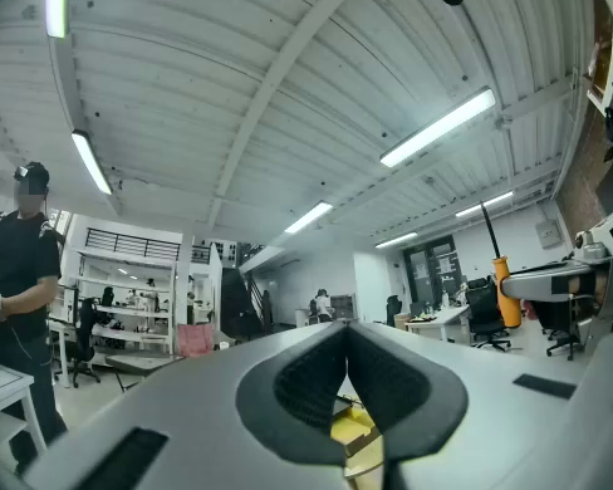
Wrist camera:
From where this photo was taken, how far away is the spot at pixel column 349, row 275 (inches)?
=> 184.0 in
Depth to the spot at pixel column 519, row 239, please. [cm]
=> 308.5 cm
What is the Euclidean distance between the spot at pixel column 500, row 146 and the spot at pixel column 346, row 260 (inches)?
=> 159.1 in
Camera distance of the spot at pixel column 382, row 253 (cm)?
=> 521.2 cm
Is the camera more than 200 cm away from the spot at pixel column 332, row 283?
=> yes
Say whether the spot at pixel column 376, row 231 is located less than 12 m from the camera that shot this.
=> yes
